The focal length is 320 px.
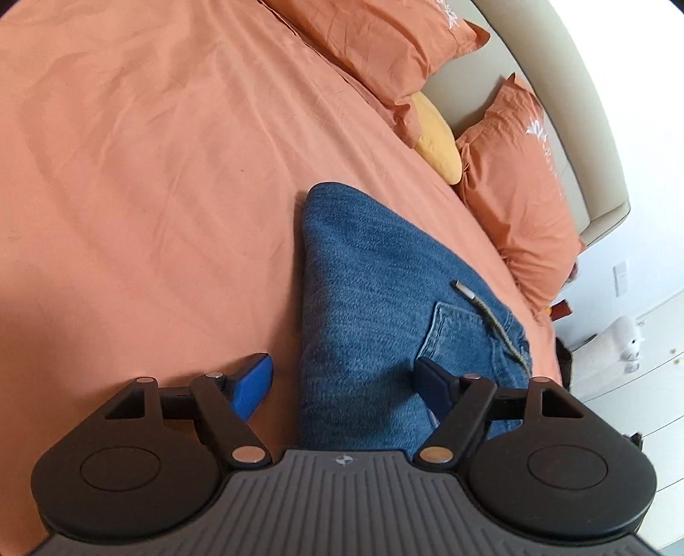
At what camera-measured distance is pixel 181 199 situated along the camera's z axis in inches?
5.29

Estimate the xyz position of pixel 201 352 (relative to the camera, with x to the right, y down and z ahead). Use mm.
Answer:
(-56, 25, 114)

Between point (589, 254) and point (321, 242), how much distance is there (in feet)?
5.159

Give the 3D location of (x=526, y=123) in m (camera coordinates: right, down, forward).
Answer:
(0.478, -0.431, 0.660)

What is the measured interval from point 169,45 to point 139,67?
0.054 metres

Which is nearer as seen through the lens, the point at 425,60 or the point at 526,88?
the point at 425,60

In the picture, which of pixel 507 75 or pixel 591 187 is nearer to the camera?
pixel 507 75

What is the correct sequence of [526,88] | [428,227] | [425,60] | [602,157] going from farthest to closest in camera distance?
[602,157] > [526,88] > [425,60] > [428,227]

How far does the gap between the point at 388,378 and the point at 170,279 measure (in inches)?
4.01

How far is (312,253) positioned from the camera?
0.172 metres

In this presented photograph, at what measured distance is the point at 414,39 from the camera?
0.450 meters

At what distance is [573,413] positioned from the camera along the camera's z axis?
0.221 feet

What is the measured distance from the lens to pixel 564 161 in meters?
0.858

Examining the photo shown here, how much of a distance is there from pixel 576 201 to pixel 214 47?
127.3cm

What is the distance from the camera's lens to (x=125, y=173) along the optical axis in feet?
0.371

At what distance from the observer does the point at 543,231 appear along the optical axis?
0.759 metres

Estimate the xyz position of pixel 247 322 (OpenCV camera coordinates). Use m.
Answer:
(-0.044, 0.016, 0.138)

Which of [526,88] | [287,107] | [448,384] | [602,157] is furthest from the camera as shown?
[602,157]

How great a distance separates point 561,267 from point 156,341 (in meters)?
1.080

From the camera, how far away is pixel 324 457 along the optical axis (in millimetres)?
61

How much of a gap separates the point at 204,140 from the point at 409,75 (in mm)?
501

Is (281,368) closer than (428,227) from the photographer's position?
Yes

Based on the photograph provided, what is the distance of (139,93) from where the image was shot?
131mm
